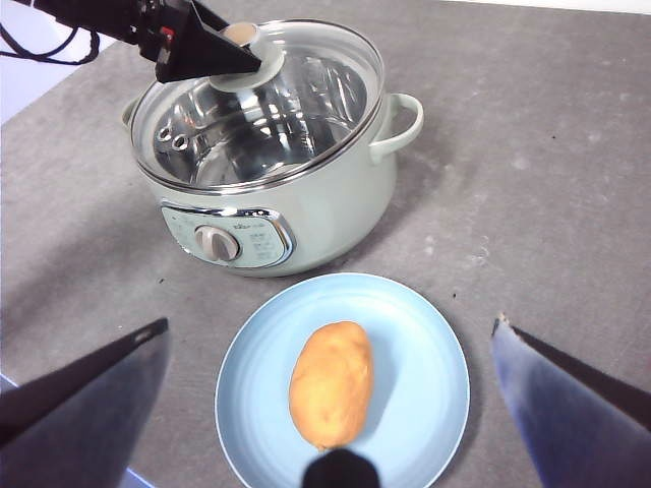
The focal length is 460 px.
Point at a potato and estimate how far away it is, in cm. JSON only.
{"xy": [331, 386], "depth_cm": 32.6}
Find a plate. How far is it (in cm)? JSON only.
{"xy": [412, 432], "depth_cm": 35.0}
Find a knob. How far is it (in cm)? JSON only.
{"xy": [218, 244], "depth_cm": 38.8}
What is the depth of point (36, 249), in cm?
55.2
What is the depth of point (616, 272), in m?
0.404
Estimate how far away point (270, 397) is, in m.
0.385
